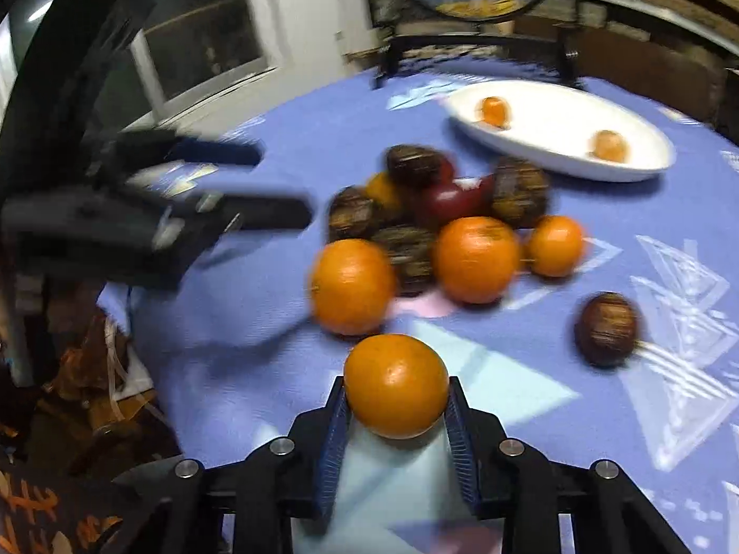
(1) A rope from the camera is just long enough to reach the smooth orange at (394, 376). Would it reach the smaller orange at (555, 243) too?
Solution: no
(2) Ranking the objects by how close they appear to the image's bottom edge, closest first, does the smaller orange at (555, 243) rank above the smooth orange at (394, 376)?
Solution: no
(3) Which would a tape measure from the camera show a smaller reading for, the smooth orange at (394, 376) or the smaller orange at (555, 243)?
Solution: the smooth orange
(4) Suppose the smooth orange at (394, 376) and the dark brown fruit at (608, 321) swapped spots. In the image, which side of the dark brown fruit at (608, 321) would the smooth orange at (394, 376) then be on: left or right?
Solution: right
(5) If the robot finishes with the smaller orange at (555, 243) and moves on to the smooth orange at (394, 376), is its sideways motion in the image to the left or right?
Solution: left
